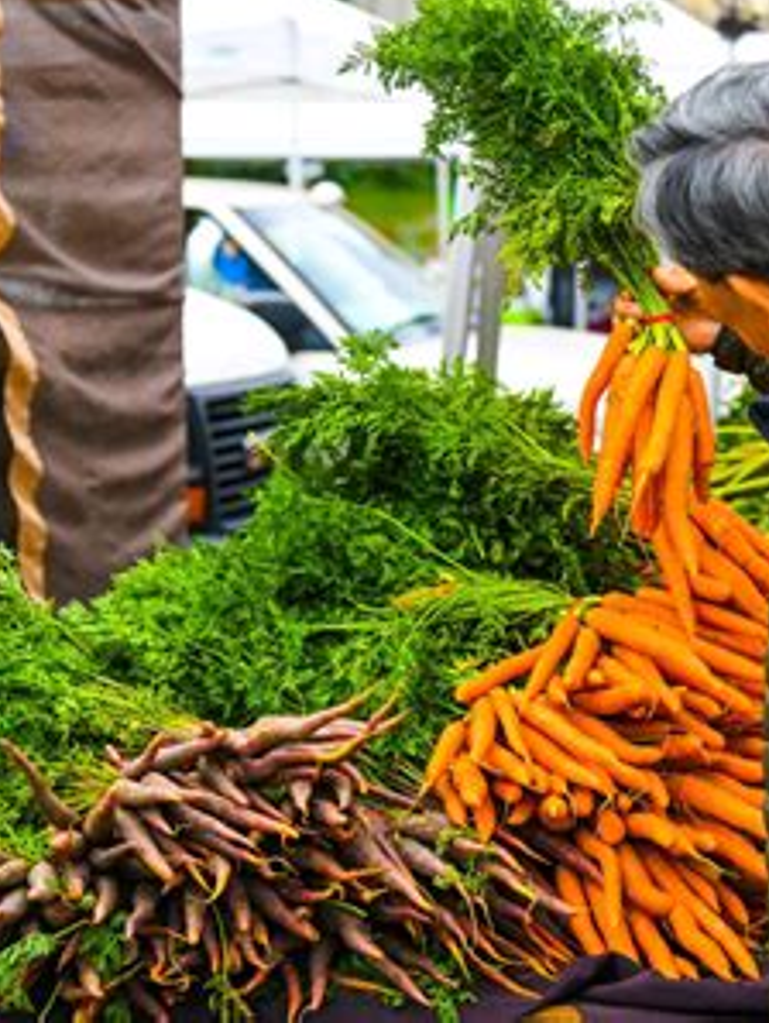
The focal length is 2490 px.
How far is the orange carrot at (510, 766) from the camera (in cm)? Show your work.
Edge pixels: (483, 760), (533, 787)
Physical size ≈ 7.0 cm
Apparent size = √((533 − 483)² + (787 − 760)²) = 57 px
Depth = focal length × physical size / apparent size = 2490 × 7.0 / 57 = 305.8 cm
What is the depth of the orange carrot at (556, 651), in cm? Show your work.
Edge pixels: (577, 609), (526, 693)
Physical size ≈ 12.8 cm
Apparent size = √((577 − 526)² + (693 − 609)²) = 98 px
Depth = focal length × physical size / apparent size = 2490 × 12.8 / 98 = 325.2 cm
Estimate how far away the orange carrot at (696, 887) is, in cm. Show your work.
Edge pixels: (677, 863), (717, 912)
Physical size ≈ 8.1 cm
Apparent size = √((717 − 677)² + (912 − 863)²) = 63 px
Depth = focal length × physical size / apparent size = 2490 × 8.1 / 63 = 320.1 cm
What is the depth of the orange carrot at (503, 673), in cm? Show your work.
Edge pixels: (455, 696), (540, 652)
Physical size ≈ 12.4 cm
Apparent size = √((540 − 455)² + (696 − 652)²) = 96 px
Depth = focal length × physical size / apparent size = 2490 × 12.4 / 96 = 321.6 cm
